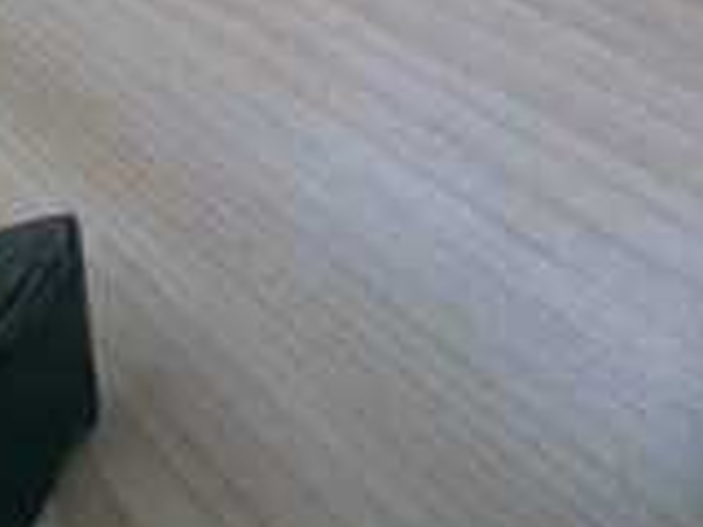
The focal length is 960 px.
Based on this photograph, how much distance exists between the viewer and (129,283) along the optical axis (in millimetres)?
111

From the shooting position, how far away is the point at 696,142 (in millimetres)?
117

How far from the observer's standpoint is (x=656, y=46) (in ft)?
0.403

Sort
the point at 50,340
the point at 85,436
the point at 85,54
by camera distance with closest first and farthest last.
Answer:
the point at 50,340 < the point at 85,436 < the point at 85,54

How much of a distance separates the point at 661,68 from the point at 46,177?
3.10 inches

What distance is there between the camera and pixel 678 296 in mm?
108

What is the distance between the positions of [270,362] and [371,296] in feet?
0.044

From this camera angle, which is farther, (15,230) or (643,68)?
(643,68)

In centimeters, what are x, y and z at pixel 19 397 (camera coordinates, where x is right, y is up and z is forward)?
(-2.5, -1.0, 7.3)

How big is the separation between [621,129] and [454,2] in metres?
0.029

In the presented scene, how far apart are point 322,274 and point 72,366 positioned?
0.034 metres

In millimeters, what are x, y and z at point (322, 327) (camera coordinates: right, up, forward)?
(-3, -7, 108)

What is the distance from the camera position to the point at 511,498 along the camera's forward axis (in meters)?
0.099

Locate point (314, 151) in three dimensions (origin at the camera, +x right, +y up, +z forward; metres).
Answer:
(-0.004, 0.014, 0.117)

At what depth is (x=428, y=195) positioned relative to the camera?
0.114 m

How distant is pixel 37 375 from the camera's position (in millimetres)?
77

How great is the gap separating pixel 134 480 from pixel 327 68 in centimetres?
5.6

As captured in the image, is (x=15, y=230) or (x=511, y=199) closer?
(x=15, y=230)

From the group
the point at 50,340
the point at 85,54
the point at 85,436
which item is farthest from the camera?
the point at 85,54

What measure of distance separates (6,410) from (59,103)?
6.0 cm

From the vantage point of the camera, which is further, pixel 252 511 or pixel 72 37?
pixel 72 37

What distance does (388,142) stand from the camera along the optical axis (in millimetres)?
118

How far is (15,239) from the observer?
84mm
